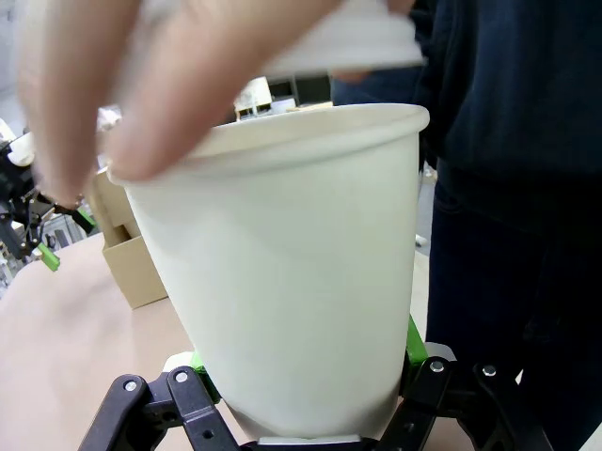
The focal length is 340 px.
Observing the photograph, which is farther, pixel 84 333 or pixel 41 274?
pixel 41 274

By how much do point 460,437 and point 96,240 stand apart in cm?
79.9

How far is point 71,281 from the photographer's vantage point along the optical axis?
0.53 meters

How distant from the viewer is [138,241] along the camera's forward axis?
0.38m

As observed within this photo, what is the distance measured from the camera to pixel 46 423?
0.23 m

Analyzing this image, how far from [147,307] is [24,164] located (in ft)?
0.80

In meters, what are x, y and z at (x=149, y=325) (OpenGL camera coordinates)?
(-0.183, -0.111, -0.372)

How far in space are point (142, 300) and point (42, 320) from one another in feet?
0.68

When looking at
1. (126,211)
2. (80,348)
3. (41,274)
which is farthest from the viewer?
(41,274)

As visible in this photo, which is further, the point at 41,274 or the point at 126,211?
the point at 41,274

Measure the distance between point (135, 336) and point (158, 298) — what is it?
7.3cm

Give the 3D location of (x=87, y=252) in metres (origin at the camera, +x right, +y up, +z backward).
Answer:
(-0.470, -0.043, -0.648)

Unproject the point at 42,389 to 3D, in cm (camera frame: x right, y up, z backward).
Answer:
(-29.6, -18.0, -27.9)

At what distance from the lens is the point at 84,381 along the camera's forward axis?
29.1cm

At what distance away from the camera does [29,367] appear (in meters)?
0.32

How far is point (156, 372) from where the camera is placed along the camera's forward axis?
0.30 m

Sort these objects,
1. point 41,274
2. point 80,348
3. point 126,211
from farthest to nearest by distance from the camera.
1. point 41,274
2. point 126,211
3. point 80,348

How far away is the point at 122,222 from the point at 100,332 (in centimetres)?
16.4

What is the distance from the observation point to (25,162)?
30.9cm

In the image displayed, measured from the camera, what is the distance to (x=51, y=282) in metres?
0.54

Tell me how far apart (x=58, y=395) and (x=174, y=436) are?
0.17m

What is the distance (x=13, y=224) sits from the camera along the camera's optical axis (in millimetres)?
336
